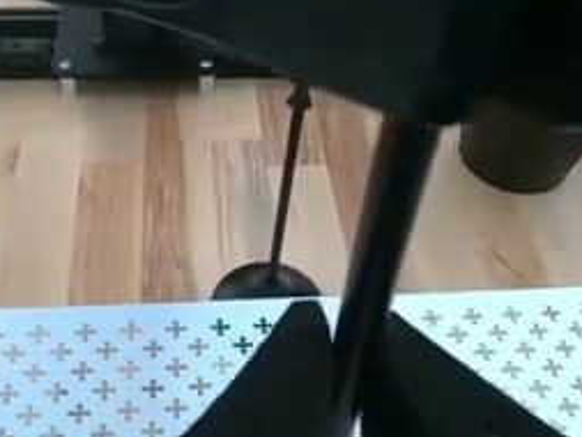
Point <373, 385>: more than 4 centimetres from the lens or not?

yes

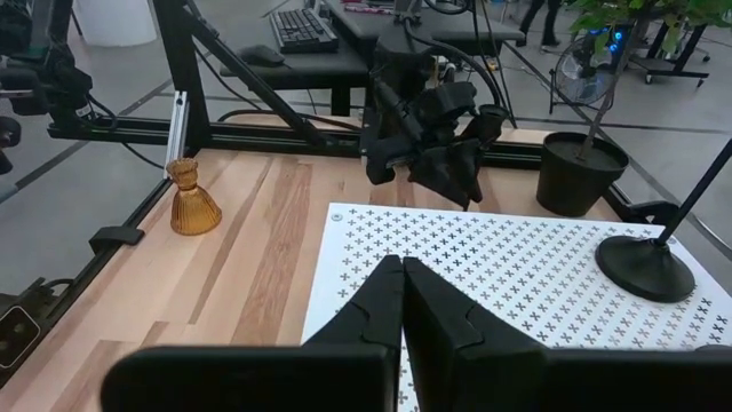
Point <709, 79>: more than 900 centimetres from the lens or not?

no

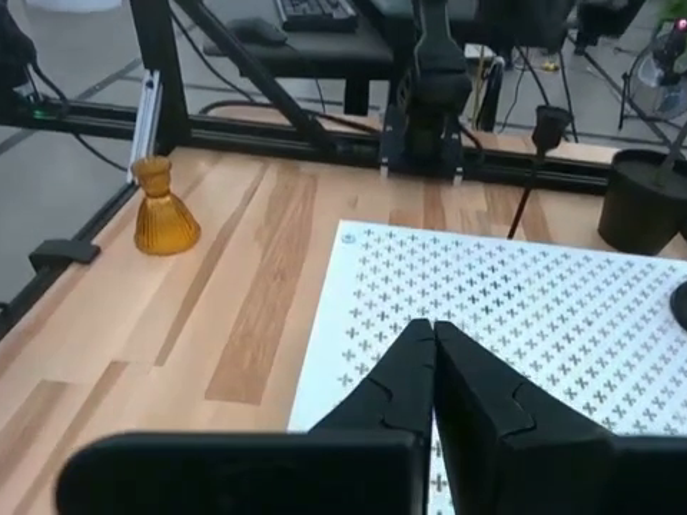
Point <143, 206>: more than 30 centimetres from the lens or not?

yes

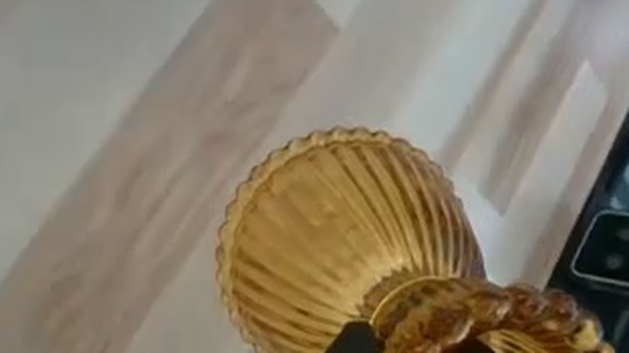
Point <89, 81>: more than 51 centimetres from the lens or not?

no

